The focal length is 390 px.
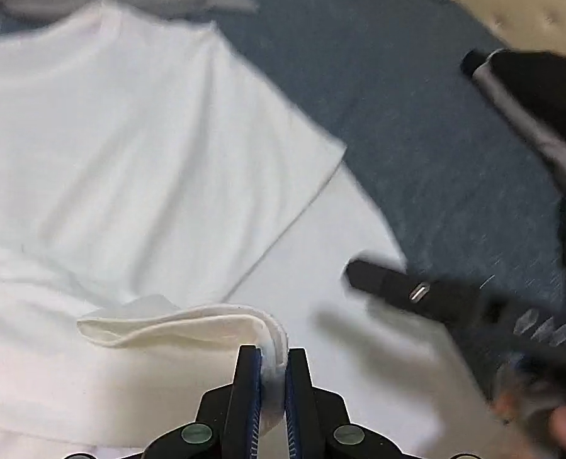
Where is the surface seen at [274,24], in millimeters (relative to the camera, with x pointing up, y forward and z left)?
(283, 478, 9)

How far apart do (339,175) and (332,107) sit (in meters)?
0.109

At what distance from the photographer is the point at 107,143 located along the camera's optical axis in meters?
0.271

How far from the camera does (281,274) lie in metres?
0.260

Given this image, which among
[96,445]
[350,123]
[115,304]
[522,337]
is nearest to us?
[522,337]

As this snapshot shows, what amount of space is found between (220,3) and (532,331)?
0.515 metres

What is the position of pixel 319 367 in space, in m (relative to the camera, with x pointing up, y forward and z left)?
(-0.087, 0.233, -0.024)

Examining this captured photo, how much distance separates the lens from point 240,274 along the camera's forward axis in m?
0.249

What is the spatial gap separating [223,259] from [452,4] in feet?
3.007

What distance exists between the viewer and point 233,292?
0.240 metres

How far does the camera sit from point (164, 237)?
0.243 meters

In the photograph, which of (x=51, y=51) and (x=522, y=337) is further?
(x=51, y=51)

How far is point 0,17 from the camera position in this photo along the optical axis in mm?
337

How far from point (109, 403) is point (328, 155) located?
0.855ft

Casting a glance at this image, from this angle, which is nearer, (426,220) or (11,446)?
(11,446)

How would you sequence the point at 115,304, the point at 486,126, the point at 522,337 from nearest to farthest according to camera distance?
the point at 522,337 → the point at 115,304 → the point at 486,126

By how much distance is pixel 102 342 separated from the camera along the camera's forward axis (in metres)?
0.177

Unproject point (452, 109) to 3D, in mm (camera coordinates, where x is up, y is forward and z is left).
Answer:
(170, 485, -238)

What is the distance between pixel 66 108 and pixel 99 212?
4.62 inches

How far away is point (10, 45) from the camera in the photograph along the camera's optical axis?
0.996 feet

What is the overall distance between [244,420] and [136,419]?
0.116 m

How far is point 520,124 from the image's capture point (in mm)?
492

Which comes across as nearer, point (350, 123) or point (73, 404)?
point (73, 404)
